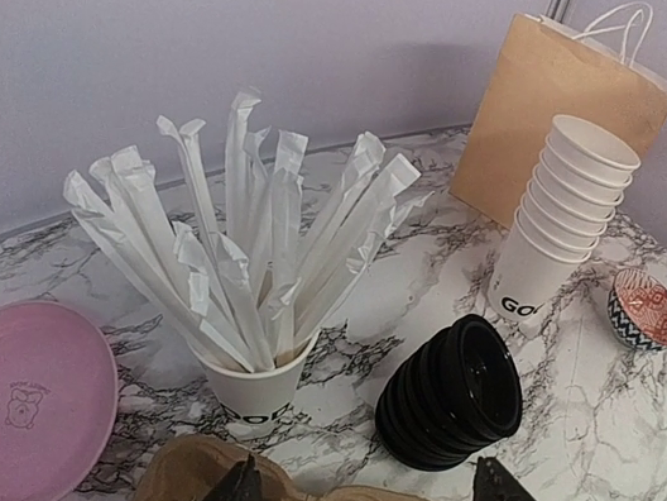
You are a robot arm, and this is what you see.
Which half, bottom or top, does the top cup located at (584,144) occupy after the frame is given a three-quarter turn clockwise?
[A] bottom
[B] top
[B] top
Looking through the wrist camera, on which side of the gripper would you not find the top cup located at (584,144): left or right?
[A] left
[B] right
[A] left
